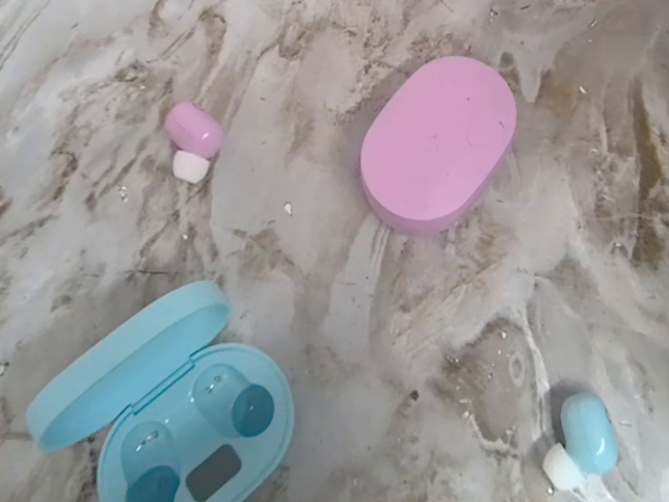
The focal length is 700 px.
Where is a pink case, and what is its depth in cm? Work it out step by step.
Pixel: (437, 141)
Edges: (386, 222), (486, 66)
Size in the image = √((486 - 386)² + (222 - 66)²) = 185 px
Real size ≈ 6.0 cm
Depth = focal length × real size / size in the image = 700 × 6.0 / 185 = 22.7 cm
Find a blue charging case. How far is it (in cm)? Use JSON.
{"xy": [194, 401], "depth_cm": 20.7}
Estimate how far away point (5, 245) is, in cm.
24.2
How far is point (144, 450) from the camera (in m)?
0.20
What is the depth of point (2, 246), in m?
0.24
